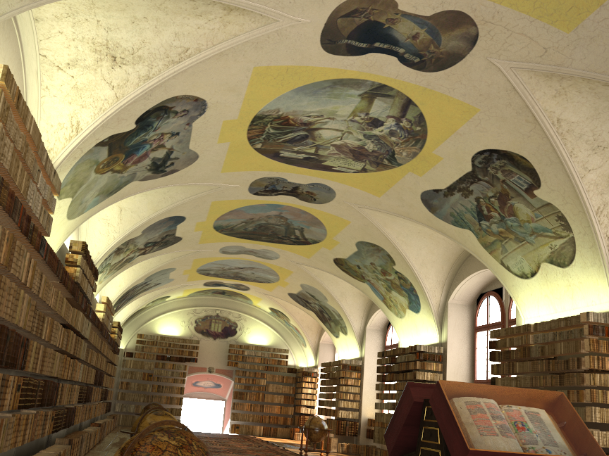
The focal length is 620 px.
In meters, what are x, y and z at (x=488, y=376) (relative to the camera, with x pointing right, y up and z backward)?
(5.41, -4.38, -18.35)

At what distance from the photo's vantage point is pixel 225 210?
19232 mm

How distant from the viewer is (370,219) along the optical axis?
18.1m

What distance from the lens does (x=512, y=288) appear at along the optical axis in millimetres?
15432

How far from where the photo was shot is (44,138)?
10150 mm

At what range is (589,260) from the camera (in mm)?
12713

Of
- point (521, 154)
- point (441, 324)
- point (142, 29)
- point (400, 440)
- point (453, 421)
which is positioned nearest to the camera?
point (453, 421)

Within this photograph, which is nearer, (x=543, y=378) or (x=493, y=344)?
(x=543, y=378)

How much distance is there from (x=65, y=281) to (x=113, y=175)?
7.73 feet

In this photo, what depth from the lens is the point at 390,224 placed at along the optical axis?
59.7 ft

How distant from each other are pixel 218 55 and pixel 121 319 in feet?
81.9

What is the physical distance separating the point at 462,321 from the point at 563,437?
14728 millimetres

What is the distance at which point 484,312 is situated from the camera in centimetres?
1915

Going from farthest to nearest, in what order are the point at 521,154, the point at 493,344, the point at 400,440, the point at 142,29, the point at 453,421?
1. the point at 493,344
2. the point at 521,154
3. the point at 142,29
4. the point at 400,440
5. the point at 453,421

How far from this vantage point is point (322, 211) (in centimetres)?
1880

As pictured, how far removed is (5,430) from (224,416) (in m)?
29.5

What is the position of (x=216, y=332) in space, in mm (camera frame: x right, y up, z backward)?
(-5039, -5961, -35336)

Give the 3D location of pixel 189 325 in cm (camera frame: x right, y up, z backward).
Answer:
(-647, -552, -3504)

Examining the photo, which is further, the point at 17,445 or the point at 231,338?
the point at 231,338

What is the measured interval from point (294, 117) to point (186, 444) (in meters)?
9.14

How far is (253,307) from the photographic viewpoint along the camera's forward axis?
119ft

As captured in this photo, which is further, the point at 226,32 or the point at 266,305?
the point at 266,305

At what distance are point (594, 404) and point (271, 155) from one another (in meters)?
8.77
